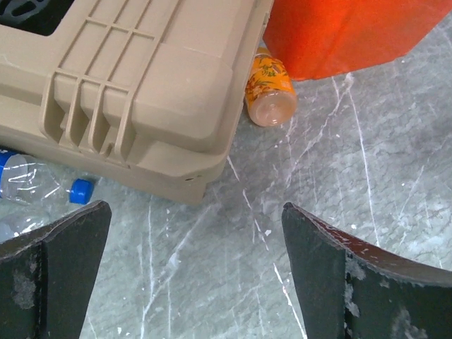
Q: In the picture, if the blue-labelled bottle at (13, 225) slid a little to the left, would the sideways gap between the blue-labelled bottle at (13, 225) and the orange juice bottle at (271, 99) widen?
A: yes
Q: In a horizontally flipped copy of this image, which side of the blue-labelled bottle at (13, 225) would the orange juice bottle at (271, 99) be on, right or left?
A: left
